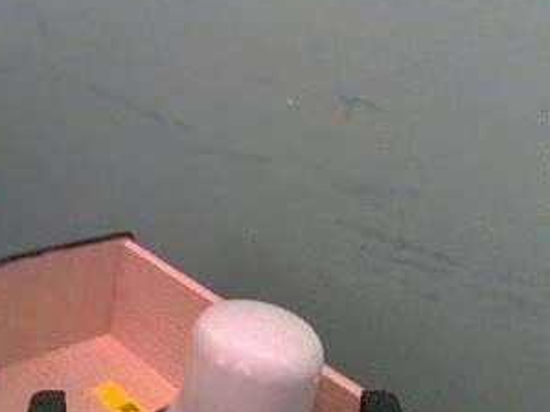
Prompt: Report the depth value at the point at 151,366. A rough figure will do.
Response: ~35 centimetres

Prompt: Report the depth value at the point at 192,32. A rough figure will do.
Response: ~40 centimetres

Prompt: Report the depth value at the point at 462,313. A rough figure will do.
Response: ~35 centimetres

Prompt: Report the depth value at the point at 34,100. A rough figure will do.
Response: ~48 centimetres

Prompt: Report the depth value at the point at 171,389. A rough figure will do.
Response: ~34 centimetres

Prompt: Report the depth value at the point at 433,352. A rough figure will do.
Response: ~36 centimetres

